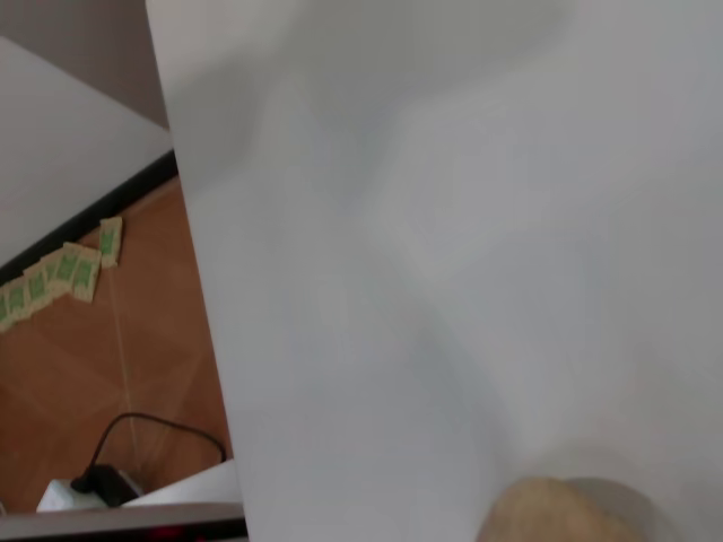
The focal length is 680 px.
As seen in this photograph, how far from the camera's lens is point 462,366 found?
258 millimetres

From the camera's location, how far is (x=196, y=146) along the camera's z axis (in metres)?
0.342

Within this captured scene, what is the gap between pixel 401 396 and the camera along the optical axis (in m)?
0.267

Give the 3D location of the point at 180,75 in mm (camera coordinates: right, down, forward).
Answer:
(-97, -101, 352)

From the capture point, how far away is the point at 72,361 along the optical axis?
4.850 feet

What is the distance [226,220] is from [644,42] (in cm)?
19.3

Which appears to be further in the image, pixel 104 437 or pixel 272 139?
pixel 104 437

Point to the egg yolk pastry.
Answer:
(566, 515)

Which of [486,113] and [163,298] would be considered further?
[163,298]

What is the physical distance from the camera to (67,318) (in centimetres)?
150.6

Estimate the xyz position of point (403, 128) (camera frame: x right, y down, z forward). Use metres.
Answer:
(0.015, -0.061, 0.288)

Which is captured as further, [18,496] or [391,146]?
[18,496]

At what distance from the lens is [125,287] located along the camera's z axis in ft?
4.703

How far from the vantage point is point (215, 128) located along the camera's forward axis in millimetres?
339

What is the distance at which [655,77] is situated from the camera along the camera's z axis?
0.246 m

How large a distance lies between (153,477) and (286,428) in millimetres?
1160

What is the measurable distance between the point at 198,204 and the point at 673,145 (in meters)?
0.213

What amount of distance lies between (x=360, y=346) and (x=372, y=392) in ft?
0.064
